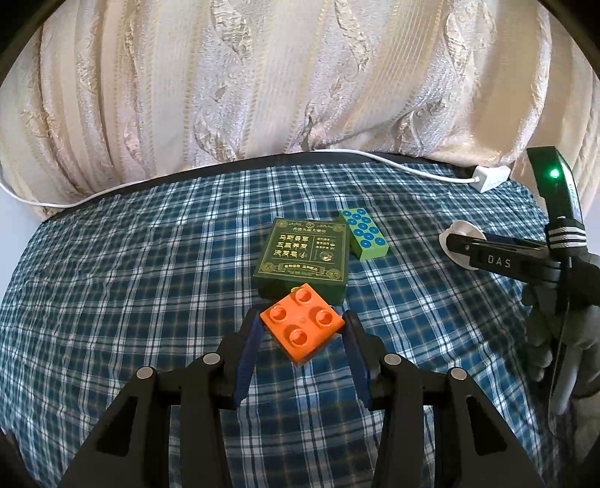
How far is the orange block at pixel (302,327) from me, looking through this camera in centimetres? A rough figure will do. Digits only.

10

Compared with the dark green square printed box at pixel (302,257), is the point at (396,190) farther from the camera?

Yes

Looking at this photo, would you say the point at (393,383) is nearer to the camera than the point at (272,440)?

Yes

